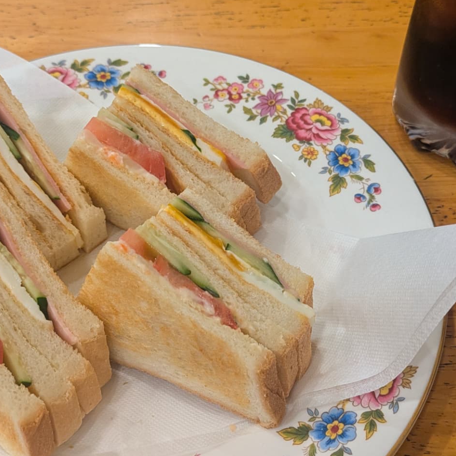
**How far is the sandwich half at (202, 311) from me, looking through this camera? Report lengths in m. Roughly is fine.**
roughly 0.31 m

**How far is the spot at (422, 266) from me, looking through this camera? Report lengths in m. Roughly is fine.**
roughly 0.30 m

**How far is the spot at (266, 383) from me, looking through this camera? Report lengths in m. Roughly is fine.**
roughly 0.29 m

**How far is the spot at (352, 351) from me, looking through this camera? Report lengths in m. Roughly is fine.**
roughly 0.31 m

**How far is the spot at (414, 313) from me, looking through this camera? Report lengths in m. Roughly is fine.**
roughly 0.30 m

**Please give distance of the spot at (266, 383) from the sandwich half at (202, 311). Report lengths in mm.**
roughly 36 mm

